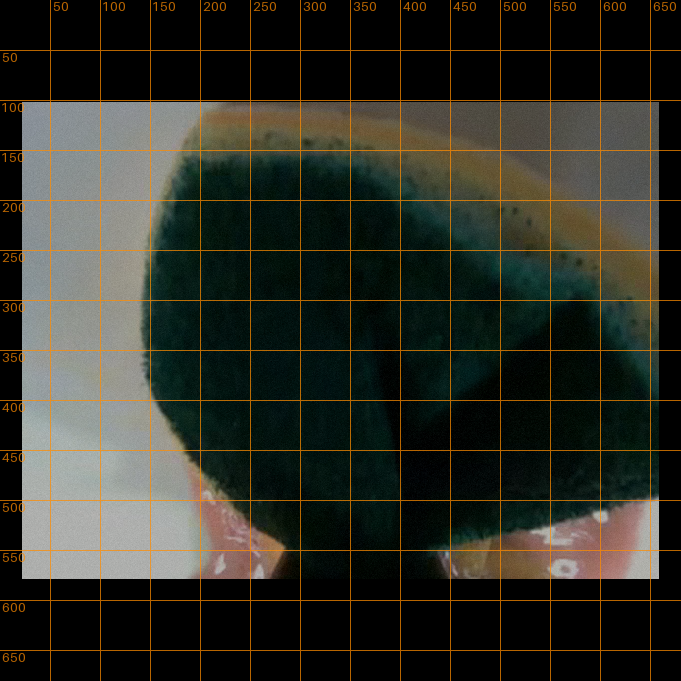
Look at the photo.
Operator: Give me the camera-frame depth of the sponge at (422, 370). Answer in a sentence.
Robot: It's about 86 mm away.
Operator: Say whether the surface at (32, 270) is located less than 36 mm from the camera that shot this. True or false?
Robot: false
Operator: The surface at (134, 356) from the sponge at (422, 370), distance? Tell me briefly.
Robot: Just about 42 mm.
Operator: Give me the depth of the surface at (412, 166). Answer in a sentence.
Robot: It's roughly 86 mm from the lens.
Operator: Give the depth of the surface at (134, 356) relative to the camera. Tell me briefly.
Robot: About 95 mm from the camera.
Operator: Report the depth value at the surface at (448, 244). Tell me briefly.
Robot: About 84 mm from the camera.
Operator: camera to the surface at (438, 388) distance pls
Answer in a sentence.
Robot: The depth is 87 mm.
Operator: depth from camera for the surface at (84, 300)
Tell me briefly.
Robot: About 91 mm.
